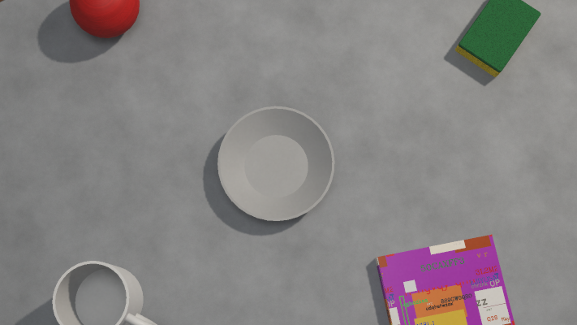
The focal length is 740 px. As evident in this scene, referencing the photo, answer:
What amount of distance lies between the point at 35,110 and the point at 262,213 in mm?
314

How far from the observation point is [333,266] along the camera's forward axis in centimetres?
88.6

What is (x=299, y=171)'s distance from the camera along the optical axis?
0.904 metres

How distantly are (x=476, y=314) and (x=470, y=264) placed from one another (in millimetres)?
58

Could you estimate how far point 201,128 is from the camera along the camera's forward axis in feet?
3.012

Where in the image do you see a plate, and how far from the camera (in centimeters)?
[276,163], 90.6 centimeters

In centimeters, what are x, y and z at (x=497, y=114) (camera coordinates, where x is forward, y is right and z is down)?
(92.5, 26.2, -5.9)

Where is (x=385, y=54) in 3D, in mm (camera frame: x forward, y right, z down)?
(940, 123, -138)

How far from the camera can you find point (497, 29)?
922 millimetres

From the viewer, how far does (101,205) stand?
35.34 inches

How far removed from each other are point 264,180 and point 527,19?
38.6cm

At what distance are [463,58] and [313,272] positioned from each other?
0.331m

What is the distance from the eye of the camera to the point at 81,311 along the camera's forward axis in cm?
86.8

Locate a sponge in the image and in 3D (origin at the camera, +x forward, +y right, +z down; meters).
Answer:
(497, 32), at (0.921, 0.261, -0.162)

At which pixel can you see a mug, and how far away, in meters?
[100,301], 0.871 meters

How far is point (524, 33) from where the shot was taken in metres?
0.921

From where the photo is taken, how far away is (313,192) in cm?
88.7
